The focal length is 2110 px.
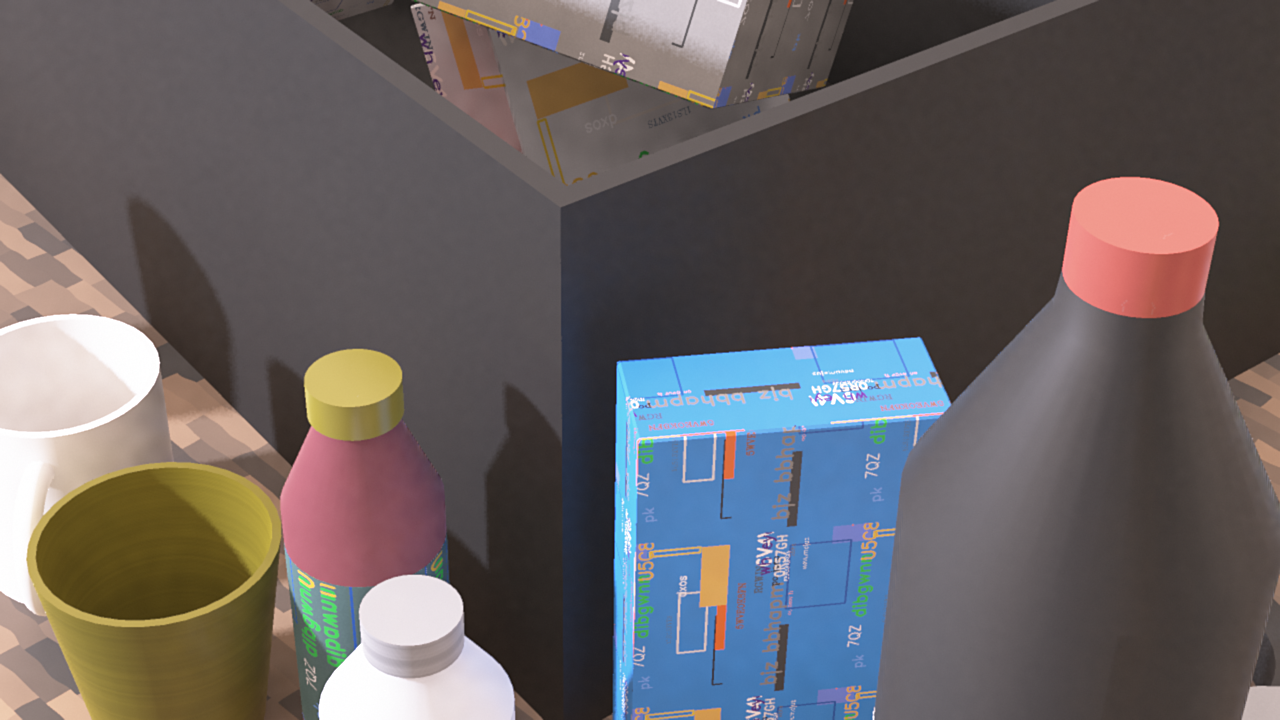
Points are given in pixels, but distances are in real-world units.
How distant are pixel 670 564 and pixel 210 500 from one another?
0.616ft

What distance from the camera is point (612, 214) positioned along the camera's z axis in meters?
0.625

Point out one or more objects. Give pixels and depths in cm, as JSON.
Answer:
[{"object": "cup", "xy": [161, 571], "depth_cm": 74.6}]

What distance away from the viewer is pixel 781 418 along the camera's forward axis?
61.2 centimetres

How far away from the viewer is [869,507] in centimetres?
63.1

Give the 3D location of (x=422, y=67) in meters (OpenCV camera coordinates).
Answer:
(-0.117, -0.157, 1.130)

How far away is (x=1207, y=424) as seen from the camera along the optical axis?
0.450m

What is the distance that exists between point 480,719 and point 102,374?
0.893 ft

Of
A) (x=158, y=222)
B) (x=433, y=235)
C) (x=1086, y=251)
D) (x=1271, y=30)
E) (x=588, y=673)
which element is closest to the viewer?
(x=1086, y=251)

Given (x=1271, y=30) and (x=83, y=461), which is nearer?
(x=83, y=461)

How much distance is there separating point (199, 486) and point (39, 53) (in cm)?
29.0

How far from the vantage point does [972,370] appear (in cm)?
78.7

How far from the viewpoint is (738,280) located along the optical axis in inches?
26.61

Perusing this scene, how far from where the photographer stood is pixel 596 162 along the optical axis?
0.981 meters

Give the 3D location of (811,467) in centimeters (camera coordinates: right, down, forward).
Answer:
(5.0, 3.2, 61.8)

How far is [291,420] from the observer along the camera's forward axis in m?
0.841

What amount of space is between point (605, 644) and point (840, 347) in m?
0.152

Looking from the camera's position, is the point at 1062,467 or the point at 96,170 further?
the point at 96,170
